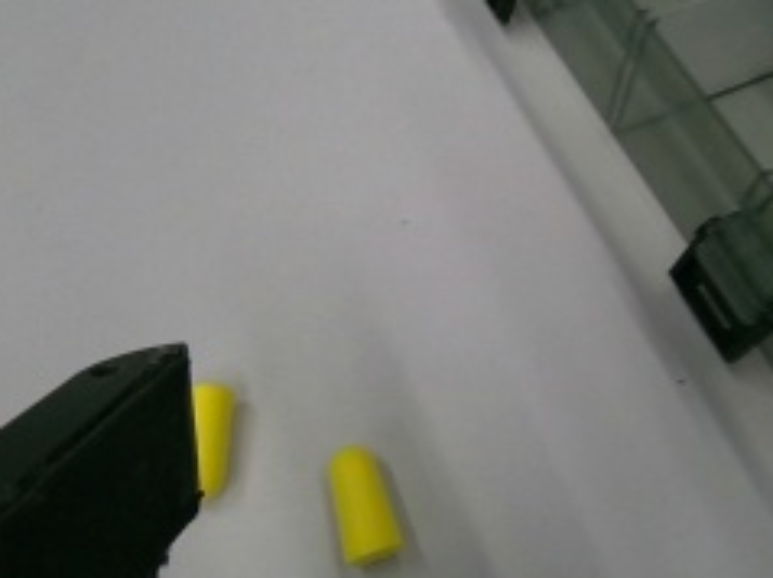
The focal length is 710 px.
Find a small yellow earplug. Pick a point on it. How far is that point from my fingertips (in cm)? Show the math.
Where the fingertips would meet: pixel (516, 356), depth ≈ 11.2 cm
Small yellow earplug: pixel (368, 527), depth ≈ 14.4 cm
Forward = object depth − fingertip depth = 14.4 − 11.2 = 3.2 cm
Right of the fingertips ≈ -2.8 cm
Down from the fingertips ≈ 3.7 cm
Distance = √(forward² + right² + down²) = √(3.2² + (-2.8)² + 3.7²) = 5.6 cm
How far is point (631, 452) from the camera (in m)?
0.161
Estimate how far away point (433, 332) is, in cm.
17.3
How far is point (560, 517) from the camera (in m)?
0.156
